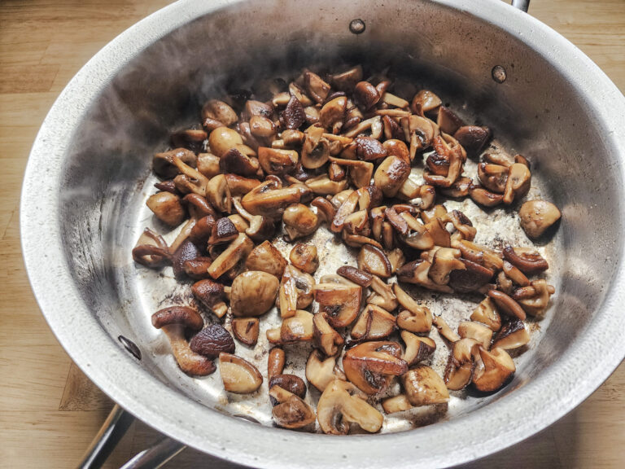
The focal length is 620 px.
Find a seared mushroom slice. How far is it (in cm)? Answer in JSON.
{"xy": [178, 340], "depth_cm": 33.3}
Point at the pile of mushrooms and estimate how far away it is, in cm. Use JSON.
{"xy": [373, 216], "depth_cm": 35.4}
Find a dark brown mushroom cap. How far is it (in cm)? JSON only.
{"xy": [178, 317], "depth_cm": 32.5}
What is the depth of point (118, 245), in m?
0.372
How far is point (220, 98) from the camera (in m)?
0.413
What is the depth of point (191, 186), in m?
0.365
